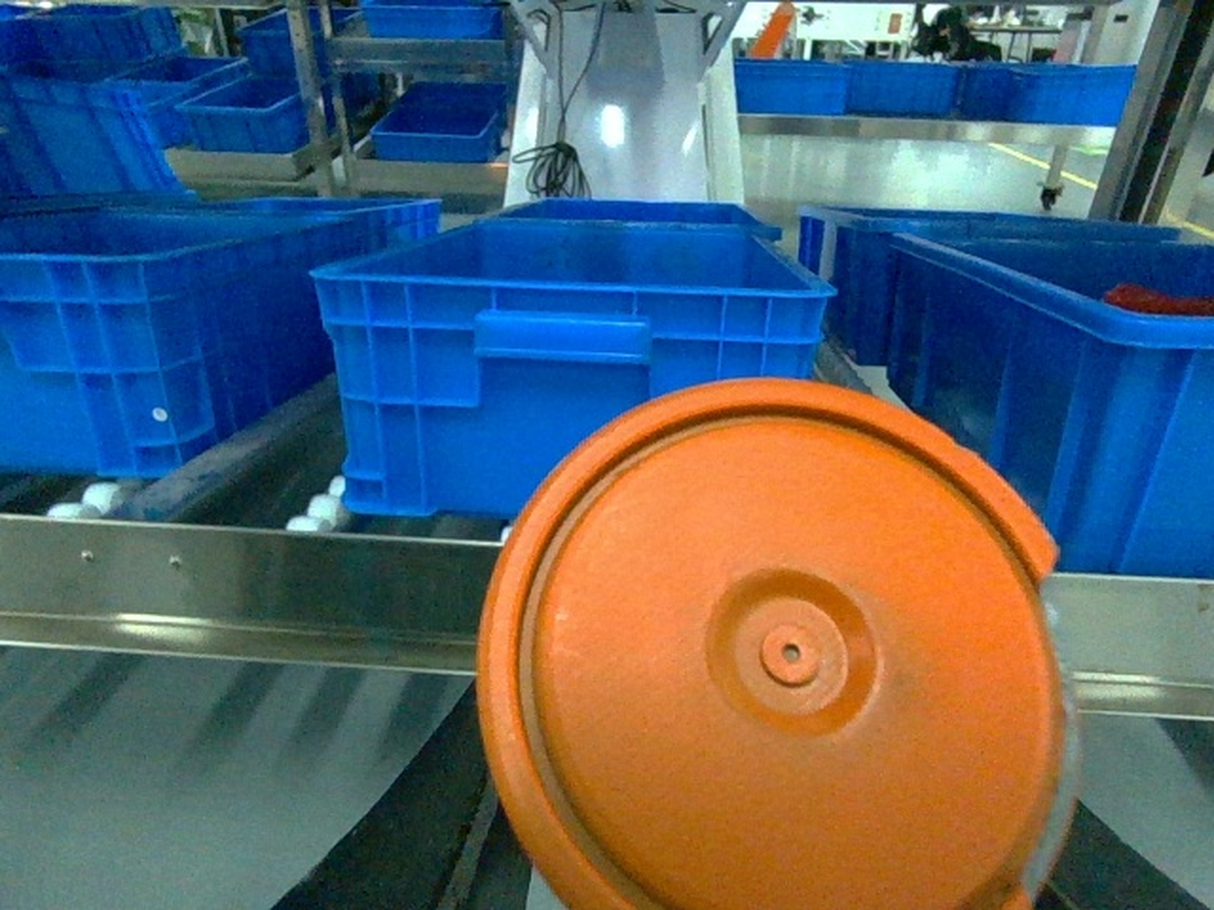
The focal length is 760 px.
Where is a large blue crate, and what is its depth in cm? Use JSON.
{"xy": [496, 340], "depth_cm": 45.1}
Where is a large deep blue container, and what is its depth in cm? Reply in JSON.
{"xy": [1076, 393], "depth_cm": 44.5}
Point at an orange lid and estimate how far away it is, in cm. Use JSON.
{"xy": [769, 683], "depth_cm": 6.5}
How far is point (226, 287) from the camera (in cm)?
60.5
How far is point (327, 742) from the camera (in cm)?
81.2
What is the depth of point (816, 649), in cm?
6.5
